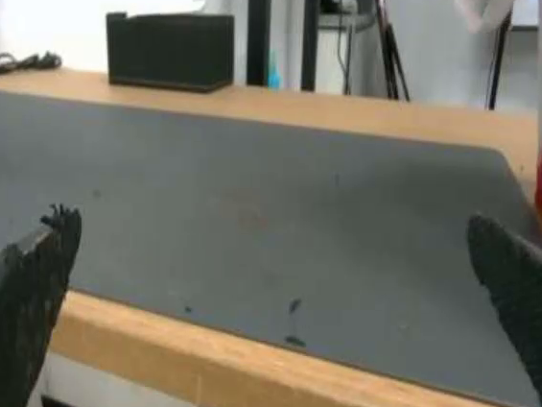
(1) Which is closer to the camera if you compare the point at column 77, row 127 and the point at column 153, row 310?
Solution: the point at column 153, row 310
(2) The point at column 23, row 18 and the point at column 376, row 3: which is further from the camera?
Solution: the point at column 376, row 3
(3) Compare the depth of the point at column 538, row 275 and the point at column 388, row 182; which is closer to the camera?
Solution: the point at column 538, row 275
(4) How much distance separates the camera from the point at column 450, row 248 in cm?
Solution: 33.9 centimeters
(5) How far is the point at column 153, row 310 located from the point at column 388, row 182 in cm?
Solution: 26.6 centimeters
